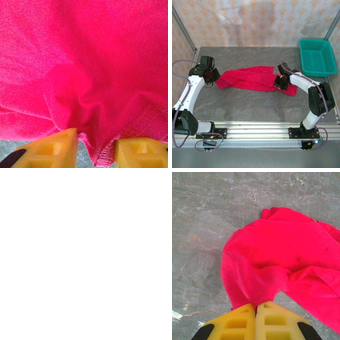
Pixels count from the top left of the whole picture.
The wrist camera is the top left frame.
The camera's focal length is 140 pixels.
Operator: In 3D, how far are the fingertips from the t-shirt near x=97, y=52? Reply in plain English.
Robot: Distance from the claw tips to the t-shirt near x=97, y=52 is estimated at 5.5cm.
